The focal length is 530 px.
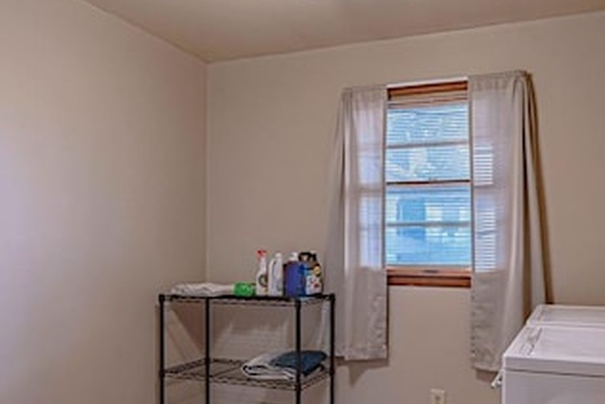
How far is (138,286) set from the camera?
291 cm

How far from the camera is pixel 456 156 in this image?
2.80 metres

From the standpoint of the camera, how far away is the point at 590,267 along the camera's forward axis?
242cm

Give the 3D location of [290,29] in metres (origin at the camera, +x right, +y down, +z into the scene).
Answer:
(-0.04, -0.88, 2.92)

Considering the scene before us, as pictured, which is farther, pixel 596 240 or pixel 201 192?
pixel 201 192

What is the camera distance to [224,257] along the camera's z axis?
11.0 feet

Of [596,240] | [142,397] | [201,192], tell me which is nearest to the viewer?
[596,240]

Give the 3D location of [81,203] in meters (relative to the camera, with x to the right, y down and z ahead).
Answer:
(-1.01, 0.03, 2.64)

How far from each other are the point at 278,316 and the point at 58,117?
150cm

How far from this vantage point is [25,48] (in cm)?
246

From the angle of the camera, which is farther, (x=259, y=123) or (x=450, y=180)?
(x=259, y=123)

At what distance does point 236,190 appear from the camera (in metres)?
3.36

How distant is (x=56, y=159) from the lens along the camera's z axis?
2.54 meters

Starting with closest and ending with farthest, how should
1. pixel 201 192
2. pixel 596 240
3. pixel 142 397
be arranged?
pixel 596 240 < pixel 142 397 < pixel 201 192

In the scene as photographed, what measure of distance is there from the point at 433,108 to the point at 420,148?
227mm

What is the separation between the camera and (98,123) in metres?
2.77

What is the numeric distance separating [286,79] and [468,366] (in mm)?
1945

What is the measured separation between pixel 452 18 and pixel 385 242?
1.19 m

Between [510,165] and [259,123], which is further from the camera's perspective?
[259,123]

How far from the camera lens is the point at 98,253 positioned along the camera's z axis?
2.71m

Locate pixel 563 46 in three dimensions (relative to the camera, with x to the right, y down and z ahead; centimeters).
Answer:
(130, -76, 259)

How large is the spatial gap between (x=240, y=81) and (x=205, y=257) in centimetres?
110

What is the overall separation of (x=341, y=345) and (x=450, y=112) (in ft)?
4.62
